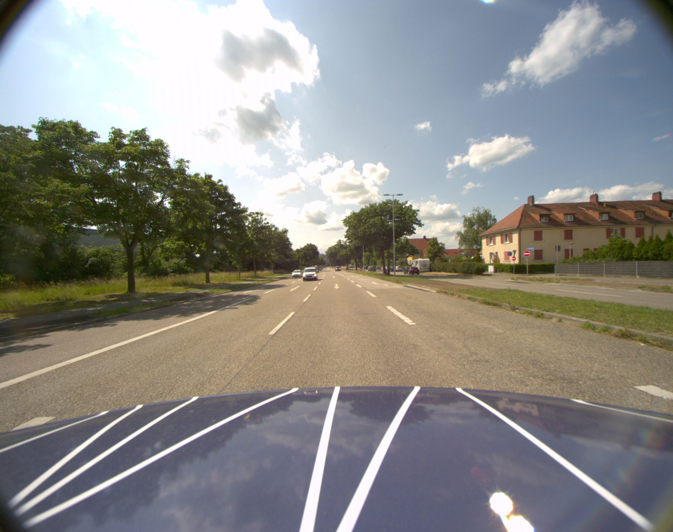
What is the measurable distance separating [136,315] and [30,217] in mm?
5595

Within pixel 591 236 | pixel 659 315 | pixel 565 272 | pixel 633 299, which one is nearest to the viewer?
pixel 659 315

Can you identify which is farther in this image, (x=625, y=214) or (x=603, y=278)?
(x=625, y=214)

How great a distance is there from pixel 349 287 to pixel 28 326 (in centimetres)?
1604

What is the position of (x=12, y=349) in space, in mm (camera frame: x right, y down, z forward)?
(-8420, 2085, 6112)

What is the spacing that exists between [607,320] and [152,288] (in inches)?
1012

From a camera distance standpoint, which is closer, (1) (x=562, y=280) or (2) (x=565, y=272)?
(1) (x=562, y=280)

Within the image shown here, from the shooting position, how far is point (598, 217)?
33678 millimetres

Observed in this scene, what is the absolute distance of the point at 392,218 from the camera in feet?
100

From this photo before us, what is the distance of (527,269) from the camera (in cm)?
3054

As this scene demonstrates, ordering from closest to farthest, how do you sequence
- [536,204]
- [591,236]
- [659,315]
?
[659,315]
[591,236]
[536,204]

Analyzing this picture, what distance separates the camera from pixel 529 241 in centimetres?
3326

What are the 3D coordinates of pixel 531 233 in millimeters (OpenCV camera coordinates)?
(27260, -4887, 33217)

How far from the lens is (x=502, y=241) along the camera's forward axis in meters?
36.9

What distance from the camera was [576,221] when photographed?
110 feet

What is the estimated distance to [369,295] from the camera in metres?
13.4

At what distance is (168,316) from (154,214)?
442 inches

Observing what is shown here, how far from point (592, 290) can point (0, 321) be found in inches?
1095

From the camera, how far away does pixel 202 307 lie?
39.3 feet

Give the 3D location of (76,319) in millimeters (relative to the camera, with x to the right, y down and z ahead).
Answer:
(-10266, 2009, 9290)

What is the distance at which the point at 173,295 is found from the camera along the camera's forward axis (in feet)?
56.2

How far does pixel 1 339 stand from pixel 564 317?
15.5 meters

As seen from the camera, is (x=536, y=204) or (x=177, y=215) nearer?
(x=177, y=215)
